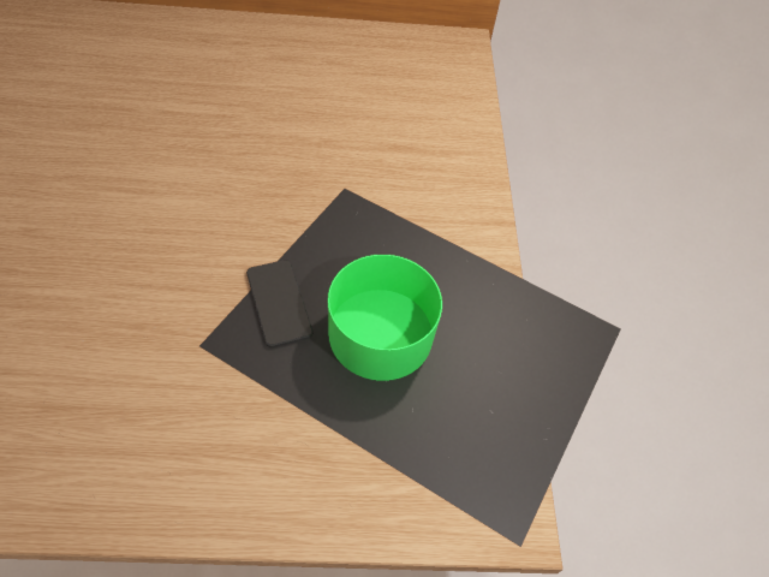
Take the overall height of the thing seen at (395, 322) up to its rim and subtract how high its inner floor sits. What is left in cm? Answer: 8.7
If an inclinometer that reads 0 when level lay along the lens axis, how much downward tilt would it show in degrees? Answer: 55
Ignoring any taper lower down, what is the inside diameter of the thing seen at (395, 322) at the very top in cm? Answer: 15.4
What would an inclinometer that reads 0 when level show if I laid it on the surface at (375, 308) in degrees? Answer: 0
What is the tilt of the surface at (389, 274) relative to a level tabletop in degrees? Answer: 89
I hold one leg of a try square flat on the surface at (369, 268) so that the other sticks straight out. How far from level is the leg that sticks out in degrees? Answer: 1
